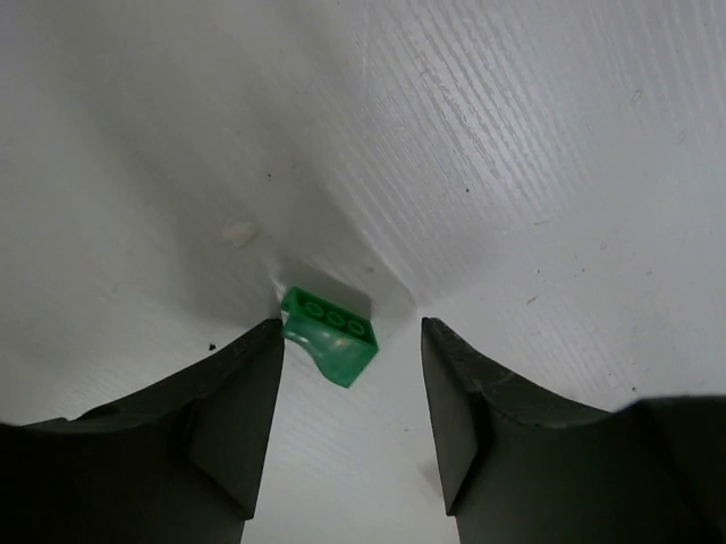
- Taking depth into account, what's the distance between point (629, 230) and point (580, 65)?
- 63 millimetres
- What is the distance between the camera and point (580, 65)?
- 122 millimetres
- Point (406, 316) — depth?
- 158 millimetres
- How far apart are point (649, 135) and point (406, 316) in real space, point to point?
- 97 millimetres
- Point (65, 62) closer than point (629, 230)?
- yep
